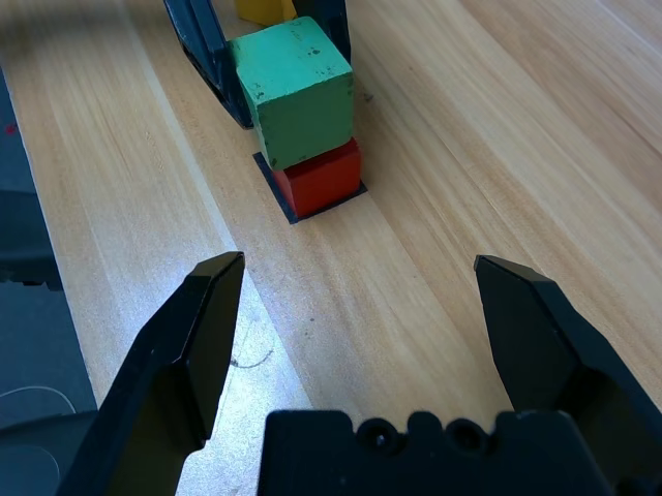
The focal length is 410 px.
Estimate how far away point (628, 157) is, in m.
0.243
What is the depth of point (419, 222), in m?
0.229
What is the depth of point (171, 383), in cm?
8.0
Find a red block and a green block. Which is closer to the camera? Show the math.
Red block: at (316, 183), depth ~ 20.9 cm
Green block: at (297, 80), depth ~ 15.6 cm
Depths: 15.6 < 20.9
Closer: green block
